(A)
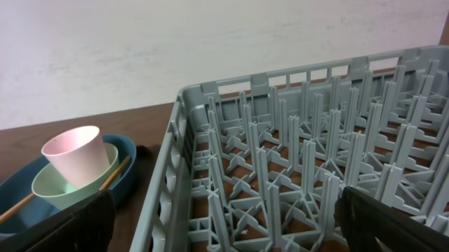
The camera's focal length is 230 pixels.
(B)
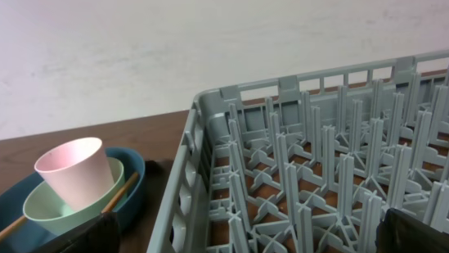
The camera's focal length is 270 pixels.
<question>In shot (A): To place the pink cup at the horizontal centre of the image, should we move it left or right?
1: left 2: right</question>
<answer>2: right</answer>
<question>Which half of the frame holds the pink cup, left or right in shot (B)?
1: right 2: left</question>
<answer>2: left</answer>
